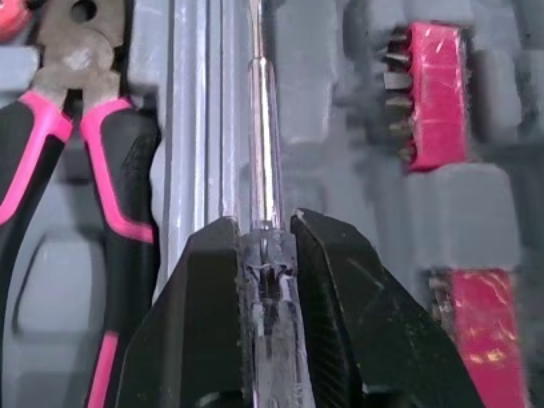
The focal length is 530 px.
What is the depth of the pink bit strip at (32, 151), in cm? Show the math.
True span ≈ 3.5 cm
Opposite edges: (10, 218), (50, 102)
Span in the image = sqrt((50 - 10)^2 + (218 - 102)^2) = 123 px
Distance from the camera = focal length * true span / span in the image = 530 * 3.5 / 123 = 15.1 cm
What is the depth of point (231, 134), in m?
0.156
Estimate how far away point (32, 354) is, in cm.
14.2
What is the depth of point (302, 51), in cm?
16.5
